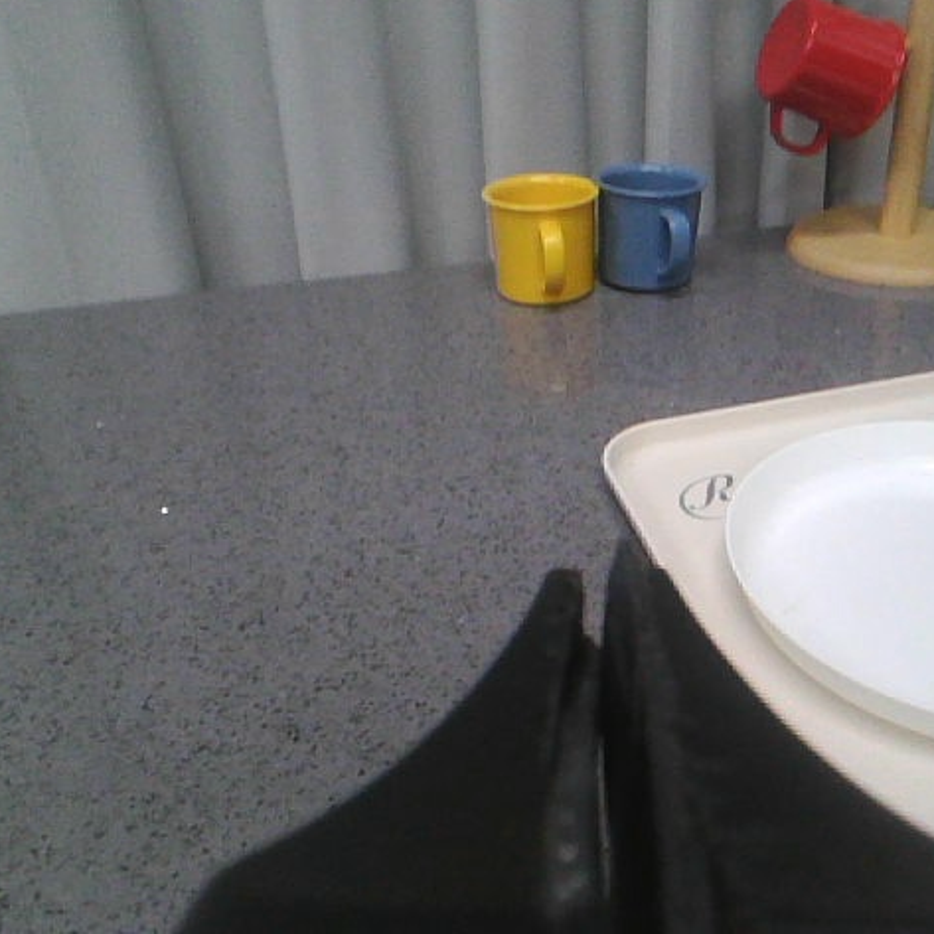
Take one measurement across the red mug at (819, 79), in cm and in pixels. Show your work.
True span ≈ 9.0 cm
Edges: (758, 59), (889, 102)
Apparent span = √((889 − 758)² + (102 − 59)²) = 138 px
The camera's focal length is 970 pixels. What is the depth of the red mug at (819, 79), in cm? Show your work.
Distance = focal length × true span ÷ apparent span = 970 × 9.0 ÷ 138 = 63.3 cm
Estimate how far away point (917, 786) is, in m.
0.288
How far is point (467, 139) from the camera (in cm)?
68.1
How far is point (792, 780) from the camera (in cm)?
7.3
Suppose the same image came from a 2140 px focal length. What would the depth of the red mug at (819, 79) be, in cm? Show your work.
Distance = focal length × true span ÷ apparent span = 2140 × 9.0 ÷ 138 = 139.6 cm
